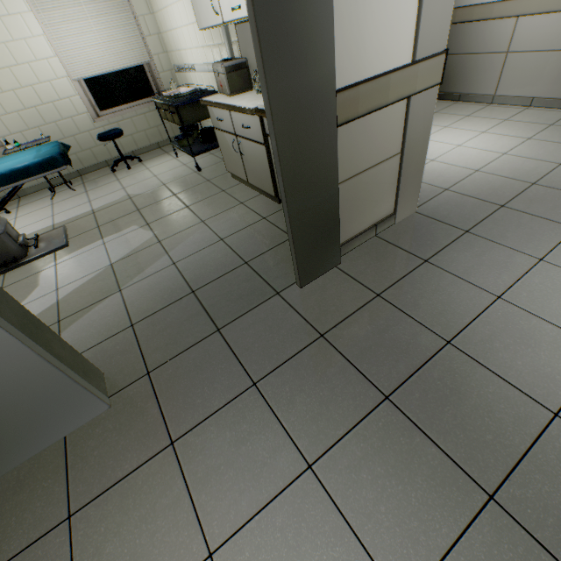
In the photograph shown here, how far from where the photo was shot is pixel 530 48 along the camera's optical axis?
3602 mm

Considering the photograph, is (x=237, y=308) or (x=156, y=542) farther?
(x=237, y=308)

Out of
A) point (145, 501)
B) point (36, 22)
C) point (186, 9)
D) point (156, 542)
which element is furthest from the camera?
point (36, 22)

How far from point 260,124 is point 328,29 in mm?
1331

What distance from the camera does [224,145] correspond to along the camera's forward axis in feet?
11.2

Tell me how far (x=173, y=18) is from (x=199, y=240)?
377cm

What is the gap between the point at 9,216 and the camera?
13.8 ft

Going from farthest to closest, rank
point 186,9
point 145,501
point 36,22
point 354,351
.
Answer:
point 36,22 → point 186,9 → point 354,351 → point 145,501

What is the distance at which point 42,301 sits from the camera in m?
2.52

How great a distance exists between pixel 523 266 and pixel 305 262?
1461 mm

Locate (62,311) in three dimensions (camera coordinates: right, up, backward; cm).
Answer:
(-183, -26, -236)

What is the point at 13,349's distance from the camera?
3.89 feet

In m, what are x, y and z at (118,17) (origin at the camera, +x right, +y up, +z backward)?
(-2.50, 4.08, -4.34)

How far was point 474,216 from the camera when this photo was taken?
235 cm

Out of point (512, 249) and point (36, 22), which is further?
point (36, 22)

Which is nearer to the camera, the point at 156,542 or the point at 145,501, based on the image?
the point at 156,542

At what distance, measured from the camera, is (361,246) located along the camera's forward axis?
231 cm

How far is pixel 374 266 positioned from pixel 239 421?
141cm

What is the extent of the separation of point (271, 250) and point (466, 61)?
14.8 feet

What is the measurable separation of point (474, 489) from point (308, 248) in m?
1.44

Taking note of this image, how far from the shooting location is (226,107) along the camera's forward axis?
2738 mm

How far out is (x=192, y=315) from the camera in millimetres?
2074

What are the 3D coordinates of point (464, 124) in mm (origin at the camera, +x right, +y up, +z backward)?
(2493, 2113, -3809)
